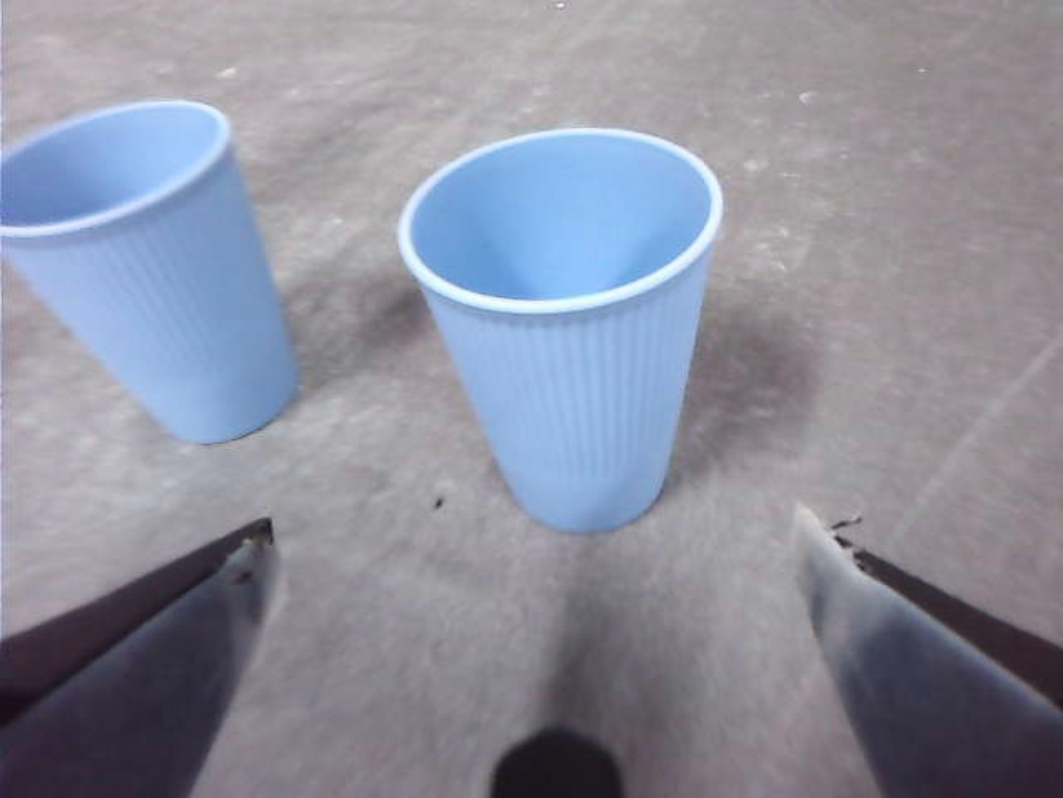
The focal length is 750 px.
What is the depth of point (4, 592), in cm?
25.3
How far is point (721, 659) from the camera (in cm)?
21.2
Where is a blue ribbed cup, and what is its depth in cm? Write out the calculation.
Position in the image: (555, 248)
Endpoints: (505, 478), (579, 130)
Span in pixels = √((579 − 505)² + (478 − 130)²) = 356 px
Actual span ≈ 10.8 cm
Depth = focal length × actual span ÷ span in pixels = 750 × 10.8 ÷ 356 = 22.8 cm
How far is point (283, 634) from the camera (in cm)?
23.2
